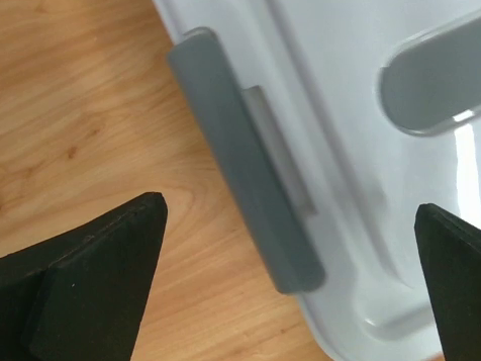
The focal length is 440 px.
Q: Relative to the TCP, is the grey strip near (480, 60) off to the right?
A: Yes
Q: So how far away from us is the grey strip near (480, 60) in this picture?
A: Approximately 16.0 cm
